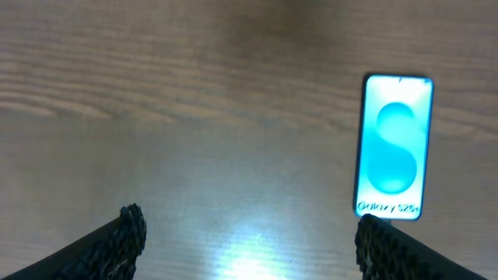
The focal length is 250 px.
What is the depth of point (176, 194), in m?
0.282
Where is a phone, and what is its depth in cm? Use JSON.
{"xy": [397, 99], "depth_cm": 27.2}
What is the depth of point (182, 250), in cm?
28.5
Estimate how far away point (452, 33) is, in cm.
27.9
